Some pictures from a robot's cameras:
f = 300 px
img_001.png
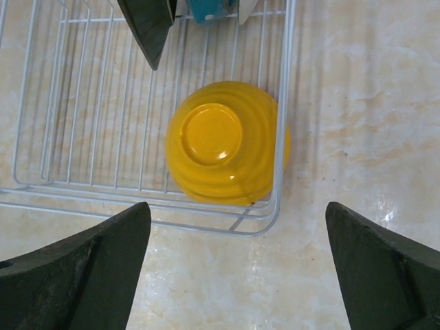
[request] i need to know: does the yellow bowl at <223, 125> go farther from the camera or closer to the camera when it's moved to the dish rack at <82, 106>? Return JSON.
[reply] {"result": "farther"}
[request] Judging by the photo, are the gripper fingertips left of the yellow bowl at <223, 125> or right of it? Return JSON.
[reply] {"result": "right"}
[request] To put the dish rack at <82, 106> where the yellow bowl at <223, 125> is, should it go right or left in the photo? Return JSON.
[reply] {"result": "right"}
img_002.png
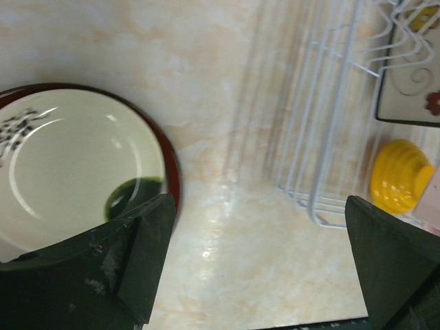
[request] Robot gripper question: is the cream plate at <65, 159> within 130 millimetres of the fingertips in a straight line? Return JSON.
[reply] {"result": false}
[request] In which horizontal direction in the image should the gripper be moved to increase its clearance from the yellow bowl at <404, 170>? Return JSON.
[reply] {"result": "left"}
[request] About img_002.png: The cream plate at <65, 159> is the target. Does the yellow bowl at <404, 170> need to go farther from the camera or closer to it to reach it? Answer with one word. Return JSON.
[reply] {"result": "closer"}
